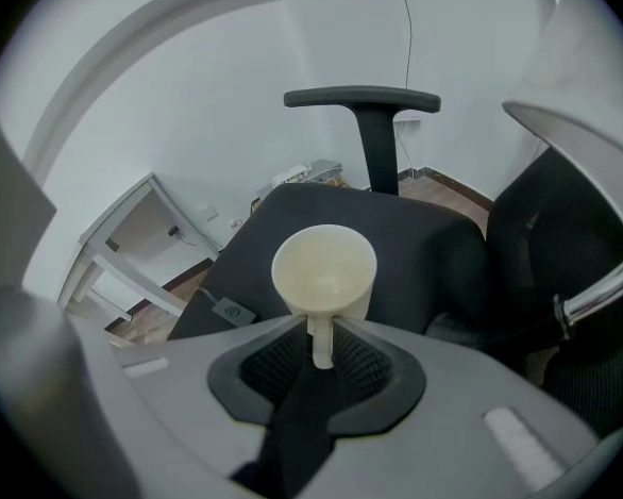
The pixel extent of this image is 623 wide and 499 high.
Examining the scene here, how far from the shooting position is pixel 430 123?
66.9cm

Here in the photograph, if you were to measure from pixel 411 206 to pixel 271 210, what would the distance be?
0.248 meters

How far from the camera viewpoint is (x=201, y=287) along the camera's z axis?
225mm

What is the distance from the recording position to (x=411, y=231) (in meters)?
0.199

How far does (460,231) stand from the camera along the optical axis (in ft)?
0.589

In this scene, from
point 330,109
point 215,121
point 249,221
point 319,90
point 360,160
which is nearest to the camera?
point 319,90

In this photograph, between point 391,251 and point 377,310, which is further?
point 391,251

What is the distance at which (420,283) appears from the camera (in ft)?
0.528

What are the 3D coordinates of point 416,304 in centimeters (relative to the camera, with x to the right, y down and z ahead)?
(11.2, 6.2, 15.0)

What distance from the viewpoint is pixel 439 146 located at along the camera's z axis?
2.384 ft

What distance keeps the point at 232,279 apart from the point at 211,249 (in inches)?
36.25

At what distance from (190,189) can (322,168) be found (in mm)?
718

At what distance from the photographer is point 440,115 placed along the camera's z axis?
0.573m

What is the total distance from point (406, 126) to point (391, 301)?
1.096 metres

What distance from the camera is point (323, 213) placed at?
258mm

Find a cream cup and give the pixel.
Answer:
[324,275]

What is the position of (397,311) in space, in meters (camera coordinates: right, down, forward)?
(0.089, 0.067, 0.152)

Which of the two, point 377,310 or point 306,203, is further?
point 306,203
